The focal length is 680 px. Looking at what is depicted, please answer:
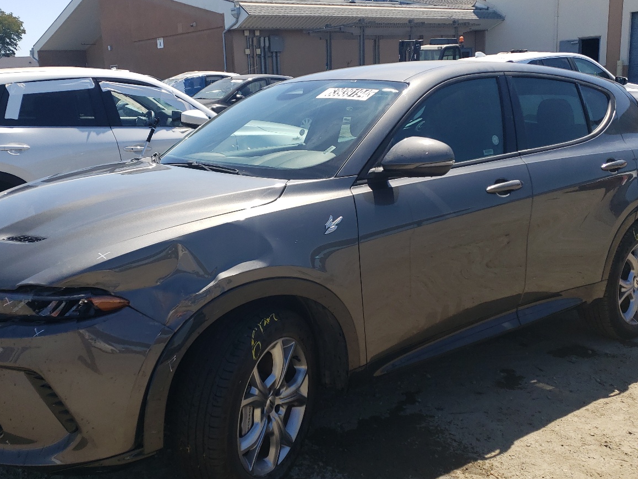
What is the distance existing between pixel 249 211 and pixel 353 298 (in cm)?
59

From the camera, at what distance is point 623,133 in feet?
13.8

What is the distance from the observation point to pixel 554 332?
4569mm

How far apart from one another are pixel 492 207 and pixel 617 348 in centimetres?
157

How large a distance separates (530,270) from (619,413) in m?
0.83

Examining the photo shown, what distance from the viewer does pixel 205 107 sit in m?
6.85

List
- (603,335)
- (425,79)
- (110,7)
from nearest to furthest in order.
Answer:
(425,79)
(603,335)
(110,7)

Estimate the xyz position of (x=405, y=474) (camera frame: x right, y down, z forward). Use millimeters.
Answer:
(369, 1008, 2889)

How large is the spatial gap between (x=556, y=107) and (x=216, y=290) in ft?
8.30

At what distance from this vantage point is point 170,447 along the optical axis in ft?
8.30

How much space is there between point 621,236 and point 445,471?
6.44 ft

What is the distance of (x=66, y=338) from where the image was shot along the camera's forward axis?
7.08ft

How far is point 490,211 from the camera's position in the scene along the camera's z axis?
3.35 metres

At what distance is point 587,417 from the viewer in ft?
11.2

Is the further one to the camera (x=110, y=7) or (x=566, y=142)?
(x=110, y=7)

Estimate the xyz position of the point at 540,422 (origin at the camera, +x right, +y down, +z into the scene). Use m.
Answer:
(1.09, 0.90, 3.35)

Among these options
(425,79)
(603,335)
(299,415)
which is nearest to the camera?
(299,415)

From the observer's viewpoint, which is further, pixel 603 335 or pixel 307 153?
pixel 603 335

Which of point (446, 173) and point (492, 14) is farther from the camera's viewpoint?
point (492, 14)

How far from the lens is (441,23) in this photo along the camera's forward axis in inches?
1137

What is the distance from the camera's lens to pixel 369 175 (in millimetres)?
2967

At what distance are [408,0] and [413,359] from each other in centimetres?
3146

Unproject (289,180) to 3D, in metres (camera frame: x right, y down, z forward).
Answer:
(-0.13, -0.25, 2.91)
